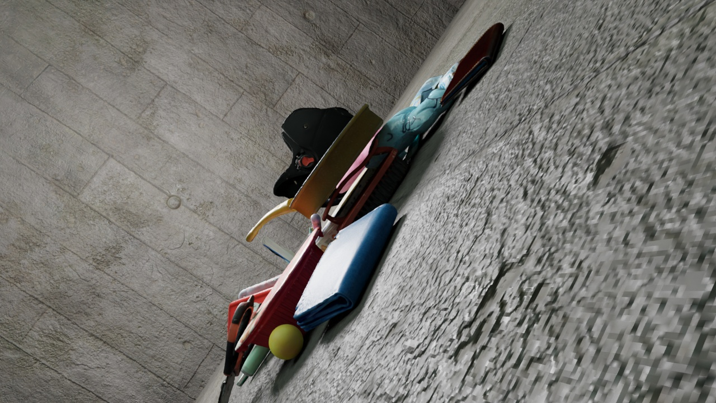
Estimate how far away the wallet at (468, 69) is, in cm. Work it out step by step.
Edge pixels: (504, 29), (440, 104)
True span across the line of sight ~ 13.5 cm
Apparent span = sqrt((504 - 440)**2 + (104 - 29)**2) = 99 px
Focal length ~ 510 px
Distance = focal length * true span / apparent span = 510 * 13.5 / 99 = 69.5 cm
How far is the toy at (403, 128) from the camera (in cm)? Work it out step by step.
Edge pixels: (369, 162), (445, 90)
True span across the line of sight ~ 16.1 cm
Apparent span = sqrt((445 - 369)**2 + (162 - 90)**2) = 105 px
Distance = focal length * true span / apparent span = 510 * 16.1 / 105 = 78.2 cm
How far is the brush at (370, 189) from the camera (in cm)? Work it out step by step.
Edge pixels: (396, 150), (335, 230)
True span across the line of sight ~ 14.5 cm
Apparent span = sqrt((396 - 335)**2 + (230 - 150)**2) = 101 px
Distance = focal length * true span / apparent span = 510 * 14.5 / 101 = 73.2 cm
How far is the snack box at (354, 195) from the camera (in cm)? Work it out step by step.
Edge pixels: (316, 245), (402, 159)
True span across the line of sight ~ 21.0 cm
Apparent span = sqrt((402 - 316)**2 + (245 - 159)**2) = 122 px
Distance = focal length * true span / apparent span = 510 * 21.0 / 122 = 87.8 cm
